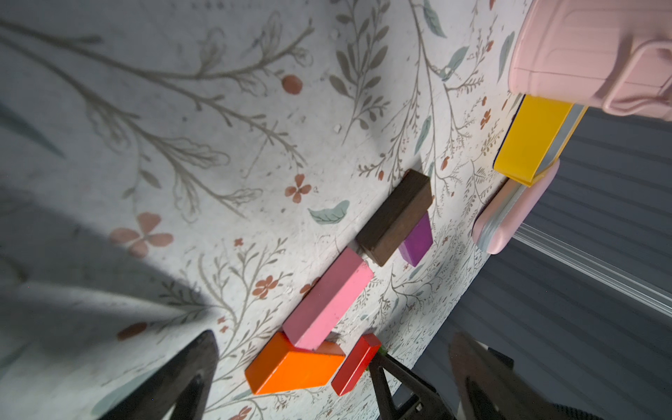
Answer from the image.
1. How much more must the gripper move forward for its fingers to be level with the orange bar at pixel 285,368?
roughly 0.021 m
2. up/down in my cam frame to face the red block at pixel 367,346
down
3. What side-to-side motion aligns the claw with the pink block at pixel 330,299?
left by 0.003 m
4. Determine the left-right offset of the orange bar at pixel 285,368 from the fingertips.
left by 0.029 m
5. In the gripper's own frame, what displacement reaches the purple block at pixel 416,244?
right by 0.066 m, down by 0.021 m and forward by 0.097 m
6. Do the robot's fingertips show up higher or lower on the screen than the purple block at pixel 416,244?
lower
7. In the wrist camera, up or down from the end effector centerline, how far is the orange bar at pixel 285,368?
down by 0.050 m
